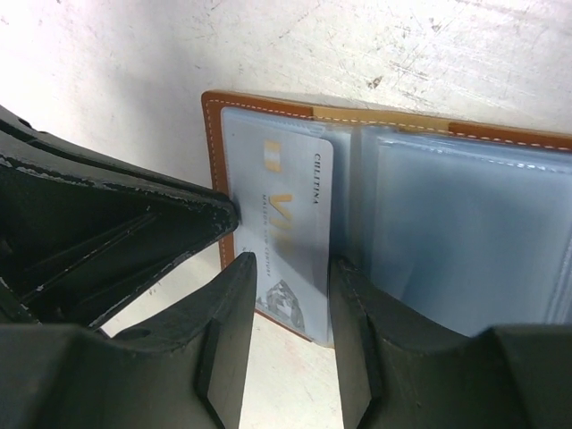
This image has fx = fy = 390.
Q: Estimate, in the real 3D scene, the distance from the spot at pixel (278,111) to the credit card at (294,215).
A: Roughly 39 mm.
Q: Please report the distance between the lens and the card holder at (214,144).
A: Roughly 169 mm.
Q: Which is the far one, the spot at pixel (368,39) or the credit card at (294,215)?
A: The credit card at (294,215).
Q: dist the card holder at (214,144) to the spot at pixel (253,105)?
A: Roughly 30 mm.
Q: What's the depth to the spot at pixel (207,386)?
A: Roughly 68 mm.
